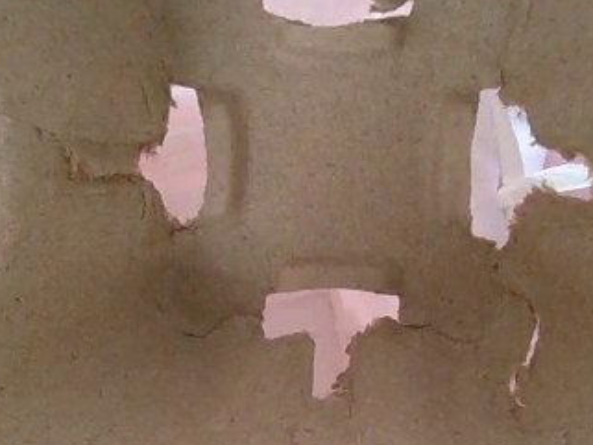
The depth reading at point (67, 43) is eighty millimetres.
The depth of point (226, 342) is ninety-four millimetres.
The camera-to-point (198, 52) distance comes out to eighty-six millimetres.
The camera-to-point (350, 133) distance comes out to eighty-six millimetres.
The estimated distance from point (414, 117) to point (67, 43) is thirty-nine millimetres.
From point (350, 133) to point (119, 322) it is thirty-six millimetres.
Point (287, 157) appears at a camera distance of eighty-eight millimetres.
